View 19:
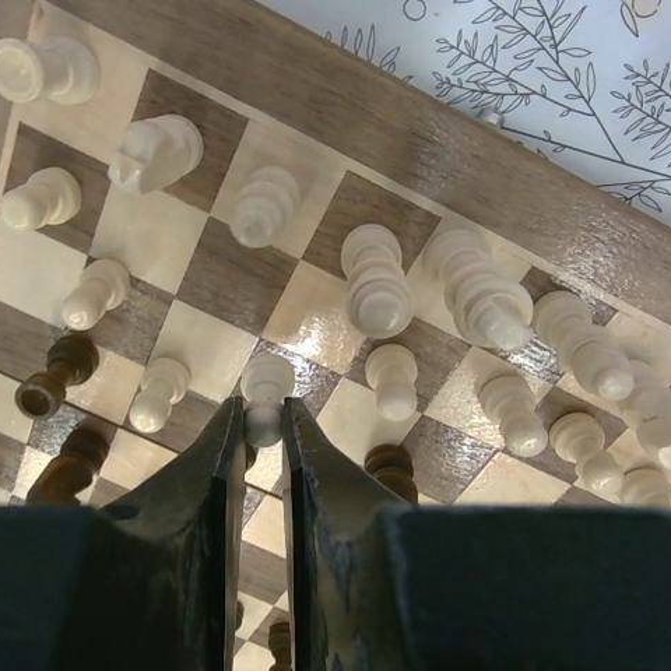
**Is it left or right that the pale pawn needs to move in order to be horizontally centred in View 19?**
Left.

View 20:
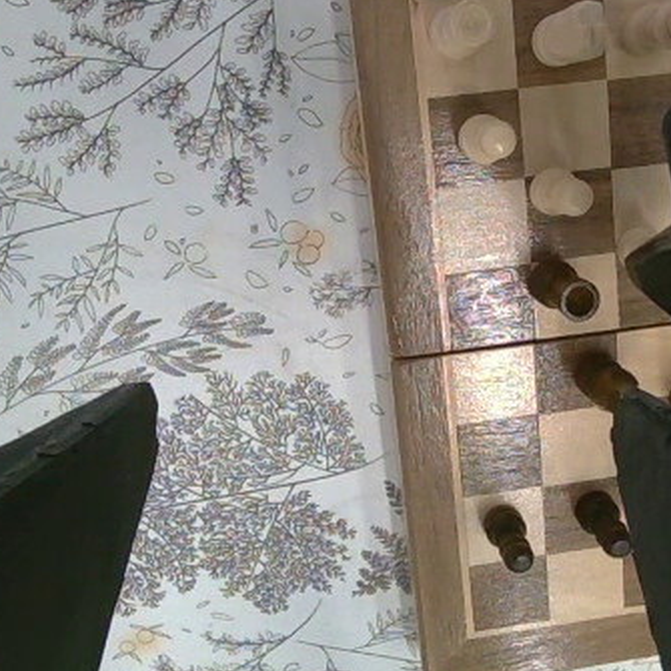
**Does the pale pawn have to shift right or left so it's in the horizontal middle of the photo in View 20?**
Left.

